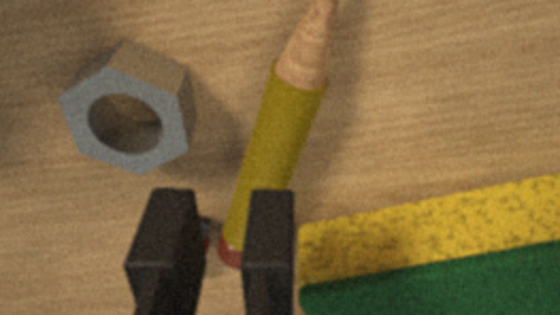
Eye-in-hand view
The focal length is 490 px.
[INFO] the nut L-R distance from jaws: Left 3.9 centimetres
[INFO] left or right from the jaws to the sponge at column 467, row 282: Right
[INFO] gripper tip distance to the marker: 3.8 centimetres
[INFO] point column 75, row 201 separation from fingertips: 9.2 centimetres
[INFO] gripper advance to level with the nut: 4.3 centimetres
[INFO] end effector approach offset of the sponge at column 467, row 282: 1.8 centimetres
